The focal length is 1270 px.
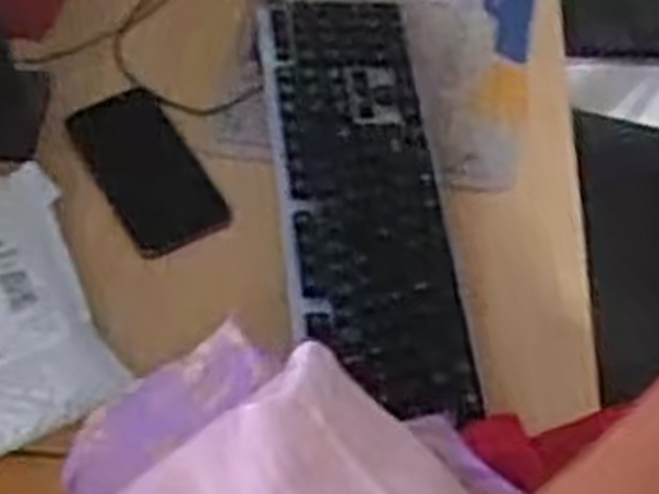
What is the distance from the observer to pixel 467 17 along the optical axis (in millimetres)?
1106

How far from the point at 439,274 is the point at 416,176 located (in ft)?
0.300

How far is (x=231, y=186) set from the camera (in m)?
0.986

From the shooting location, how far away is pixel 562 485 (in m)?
0.473

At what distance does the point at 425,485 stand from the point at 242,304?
0.358 meters

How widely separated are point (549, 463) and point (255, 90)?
401 mm

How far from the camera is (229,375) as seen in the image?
71.7 centimetres

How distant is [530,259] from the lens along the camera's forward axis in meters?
0.948

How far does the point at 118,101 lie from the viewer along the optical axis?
1.012 m

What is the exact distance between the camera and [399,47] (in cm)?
106.0

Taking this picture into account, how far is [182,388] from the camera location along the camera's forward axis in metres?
0.718

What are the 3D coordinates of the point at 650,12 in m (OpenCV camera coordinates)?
(0.389, -0.286, 1.565)

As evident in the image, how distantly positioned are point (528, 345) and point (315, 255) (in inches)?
6.43

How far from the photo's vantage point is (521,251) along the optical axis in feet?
3.115

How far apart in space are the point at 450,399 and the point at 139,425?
0.731 feet

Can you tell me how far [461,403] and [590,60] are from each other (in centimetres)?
86.6

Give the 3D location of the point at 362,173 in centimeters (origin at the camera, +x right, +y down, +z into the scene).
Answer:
(2.4, -5.5, 95.0)

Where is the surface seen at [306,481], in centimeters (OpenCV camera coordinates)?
(-1.1, 11.0, 60.1)
